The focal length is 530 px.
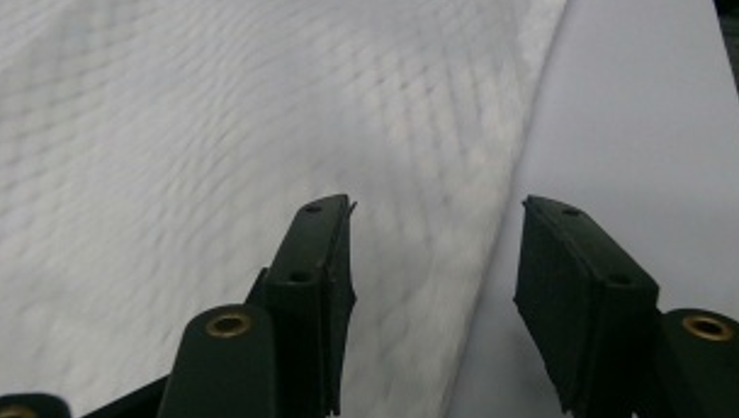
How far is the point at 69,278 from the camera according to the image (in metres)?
0.128

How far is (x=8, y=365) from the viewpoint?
119 millimetres

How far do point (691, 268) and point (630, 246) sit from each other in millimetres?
14

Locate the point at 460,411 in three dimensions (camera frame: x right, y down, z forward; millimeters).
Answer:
(18, 41, 104)

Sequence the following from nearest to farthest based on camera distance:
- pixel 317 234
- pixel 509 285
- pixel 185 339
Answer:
pixel 185 339
pixel 317 234
pixel 509 285

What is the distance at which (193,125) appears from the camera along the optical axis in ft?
0.487

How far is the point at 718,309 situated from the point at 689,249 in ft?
0.049

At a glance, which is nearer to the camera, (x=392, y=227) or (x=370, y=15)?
(x=392, y=227)

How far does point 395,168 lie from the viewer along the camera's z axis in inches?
5.28

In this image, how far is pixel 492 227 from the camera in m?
0.123

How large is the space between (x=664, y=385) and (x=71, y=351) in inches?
4.62

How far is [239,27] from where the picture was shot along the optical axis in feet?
0.548

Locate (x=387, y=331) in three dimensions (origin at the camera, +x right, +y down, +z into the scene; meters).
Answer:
(0.004, 0.027, 0.114)

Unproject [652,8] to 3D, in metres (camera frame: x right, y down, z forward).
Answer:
(0.085, -0.060, 0.156)

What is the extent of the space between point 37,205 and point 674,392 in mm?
148

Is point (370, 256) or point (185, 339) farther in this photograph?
point (370, 256)

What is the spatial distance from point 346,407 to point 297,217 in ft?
0.137

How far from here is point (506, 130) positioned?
0.137 m

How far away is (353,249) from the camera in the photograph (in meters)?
0.124

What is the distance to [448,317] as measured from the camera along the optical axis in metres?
0.114

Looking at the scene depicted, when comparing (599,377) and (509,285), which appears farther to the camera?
(509,285)

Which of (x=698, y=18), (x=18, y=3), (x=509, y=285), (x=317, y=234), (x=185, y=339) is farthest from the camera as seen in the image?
(x=18, y=3)

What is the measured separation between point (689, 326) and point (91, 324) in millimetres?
119
